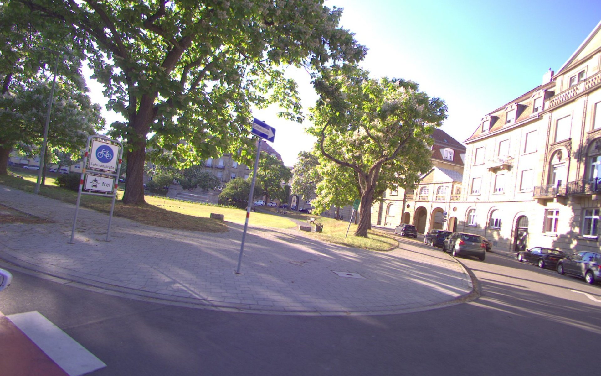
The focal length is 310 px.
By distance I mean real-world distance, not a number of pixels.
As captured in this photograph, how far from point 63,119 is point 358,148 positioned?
1944 centimetres

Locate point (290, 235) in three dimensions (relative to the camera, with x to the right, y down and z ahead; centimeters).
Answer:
(-47, 166, 1350)

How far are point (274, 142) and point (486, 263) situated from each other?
1636cm

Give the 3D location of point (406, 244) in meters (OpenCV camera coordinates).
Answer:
(6.75, 3.01, 20.01)

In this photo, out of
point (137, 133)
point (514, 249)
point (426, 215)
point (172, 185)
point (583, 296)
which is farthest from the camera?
point (172, 185)

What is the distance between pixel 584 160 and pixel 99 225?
108 feet

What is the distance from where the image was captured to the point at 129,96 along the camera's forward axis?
14073 millimetres

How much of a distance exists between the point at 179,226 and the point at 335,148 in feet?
57.9

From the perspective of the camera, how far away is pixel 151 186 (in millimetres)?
74619

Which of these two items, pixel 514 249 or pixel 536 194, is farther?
pixel 514 249

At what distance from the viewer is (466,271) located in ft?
39.3

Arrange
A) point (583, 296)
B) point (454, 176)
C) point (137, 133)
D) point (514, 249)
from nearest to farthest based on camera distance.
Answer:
point (583, 296) < point (137, 133) < point (514, 249) < point (454, 176)

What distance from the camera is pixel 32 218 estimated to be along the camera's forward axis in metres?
8.96

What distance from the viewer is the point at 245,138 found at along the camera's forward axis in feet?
60.7

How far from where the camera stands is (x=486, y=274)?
1281 centimetres

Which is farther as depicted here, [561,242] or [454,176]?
[454,176]

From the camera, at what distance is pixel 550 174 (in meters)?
29.1

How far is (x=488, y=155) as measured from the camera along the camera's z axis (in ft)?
132

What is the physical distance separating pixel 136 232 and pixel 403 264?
860cm

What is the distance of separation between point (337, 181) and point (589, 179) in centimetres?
1998

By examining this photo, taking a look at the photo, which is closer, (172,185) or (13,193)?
(13,193)

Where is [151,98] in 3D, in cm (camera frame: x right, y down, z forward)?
(-578, -360, 1185)

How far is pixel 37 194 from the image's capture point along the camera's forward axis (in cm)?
1573
